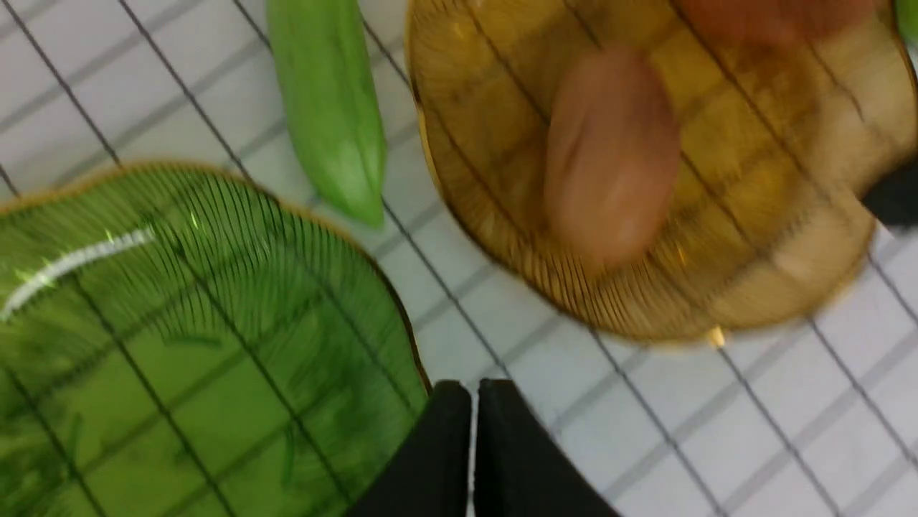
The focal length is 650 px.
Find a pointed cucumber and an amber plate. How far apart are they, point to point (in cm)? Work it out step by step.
Pointed cucumber: pixel (313, 26), depth ~ 29.8 cm
Amber plate: pixel (798, 117), depth ~ 35.4 cm
Difference across the image ~ 25.2 cm
Depth difference = 35.4 - 29.8 = 5.6 cm
Total distance = sqrt(difference across the image**2 + depth difference**2) = sqrt(25.2**2 + 5.6**2) = 25.8 cm
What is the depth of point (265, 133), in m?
0.334
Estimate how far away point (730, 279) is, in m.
0.338
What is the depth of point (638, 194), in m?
0.291
